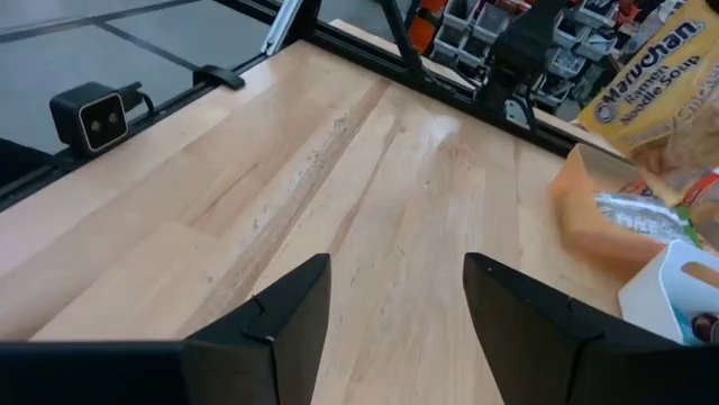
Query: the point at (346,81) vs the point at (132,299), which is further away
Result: point at (346,81)
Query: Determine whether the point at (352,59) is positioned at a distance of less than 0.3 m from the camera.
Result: No
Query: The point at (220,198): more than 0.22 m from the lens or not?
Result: Yes
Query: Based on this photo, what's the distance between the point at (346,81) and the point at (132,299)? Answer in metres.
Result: 0.453
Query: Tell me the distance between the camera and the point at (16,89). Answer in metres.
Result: 1.446
